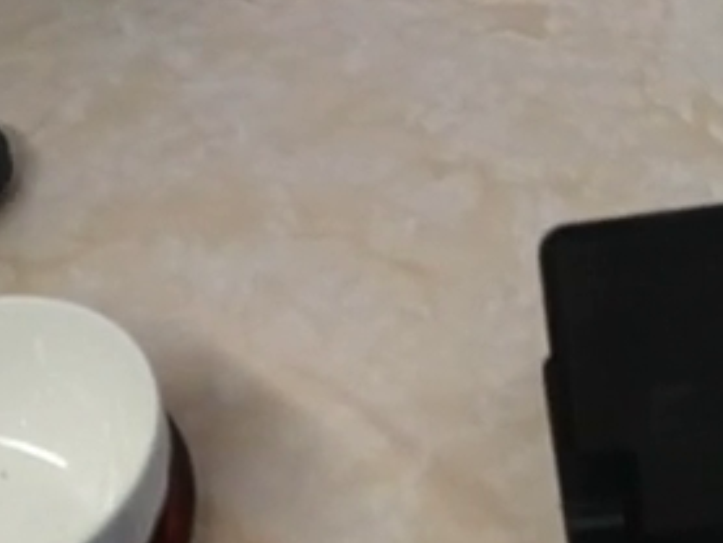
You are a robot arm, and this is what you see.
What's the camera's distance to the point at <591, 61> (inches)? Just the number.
23

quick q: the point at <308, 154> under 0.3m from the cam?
Nope.

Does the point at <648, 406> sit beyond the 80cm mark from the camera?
Nope.

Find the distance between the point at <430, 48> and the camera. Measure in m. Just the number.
0.60

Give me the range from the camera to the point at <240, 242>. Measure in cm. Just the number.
53

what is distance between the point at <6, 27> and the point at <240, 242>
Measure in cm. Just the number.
24

